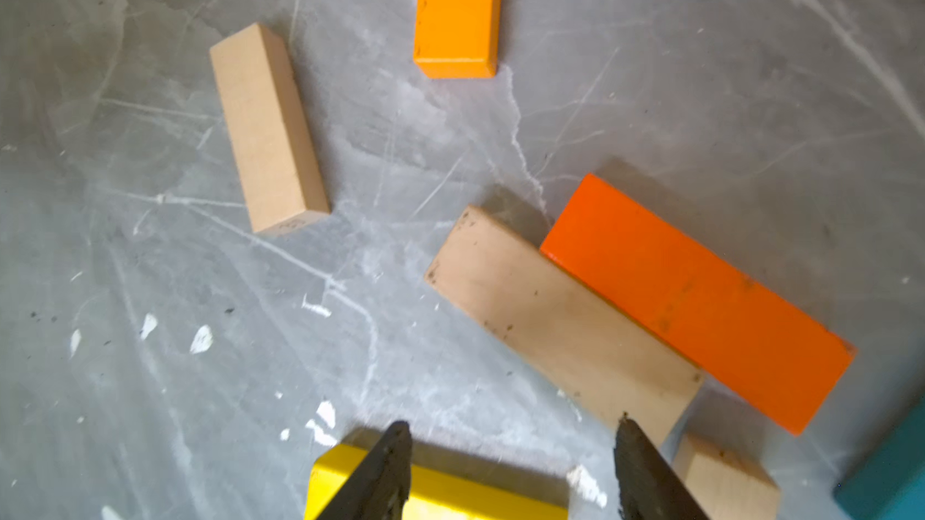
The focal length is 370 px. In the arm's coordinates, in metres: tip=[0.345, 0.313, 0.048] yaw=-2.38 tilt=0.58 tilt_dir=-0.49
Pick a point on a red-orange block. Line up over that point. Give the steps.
Red-orange block: pixel (697, 297)
Spot straight below the gripper: (530, 391)
Offset right in the picture ≈ 0.053 m
Offset up in the picture ≈ 0.034 m
Picture right, in the arm's axes = (cos(yaw), sin(yaw)) = (cos(-2.38), sin(-2.38)) = (-0.724, -0.690)
Picture up, in the arm's axes = (-sin(yaw), cos(yaw)) = (0.690, -0.724)
Move = offset right × picture right + offset up × picture up = 0.053 × (-0.724, -0.690) + 0.034 × (0.690, -0.724) = (-0.015, -0.061) m
Target = tip + move = (0.345, 0.313) + (-0.015, -0.061) = (0.330, 0.252) m
Length of the move = √((-0.015)² + (-0.061)²) = 0.063 m
Already lined up (within 0.02 m)? 0.063 ≥ 0.02, so no
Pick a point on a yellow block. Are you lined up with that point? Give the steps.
Yellow block: pixel (441, 509)
Spot straight below the gripper: (530, 391)
Offset right in the picture ≈ -0.026 m
Offset up in the picture ≈ -0.032 m
Picture right, in the arm's axes = (cos(yaw), sin(yaw)) = (cos(-2.38), sin(-2.38)) = (-0.724, -0.690)
Picture up, in the arm's axes = (-sin(yaw), cos(yaw)) = (0.690, -0.724)
Move = offset right × picture right + offset up × picture up = -0.026 × (-0.724, -0.690) + (-0.032) × (0.690, -0.724) = (-0.003, 0.041) m
Target = tip + move = (0.345, 0.313) + (-0.003, 0.041) = (0.342, 0.354) m
Length of the move = √((-0.003)² + 0.041²) = 0.041 m
Lined up (within 0.02 m)? 0.041 ≥ 0.02, so no
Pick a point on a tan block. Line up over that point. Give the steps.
Tan block: pixel (560, 320)
Spot straight below the gripper: (530, 391)
Offset right in the picture ≈ 0.012 m
Offset up in the picture ≈ 0.026 m
Picture right, in the arm's axes = (cos(yaw), sin(yaw)) = (cos(-2.38), sin(-2.38)) = (-0.724, -0.690)
Picture up, in the arm's axes = (-sin(yaw), cos(yaw)) = (0.690, -0.724)
Move = offset right × picture right + offset up × picture up = 0.012 × (-0.724, -0.690) + 0.026 × (0.690, -0.724) = (0.009, -0.027) m
Target = tip + move = (0.345, 0.313) + (0.009, -0.027) = (0.354, 0.286) m
Length of the move = √(0.009² + (-0.027)²) = 0.028 m
Already lined up (within 0.02 m)? 0.028 ≥ 0.02, so no
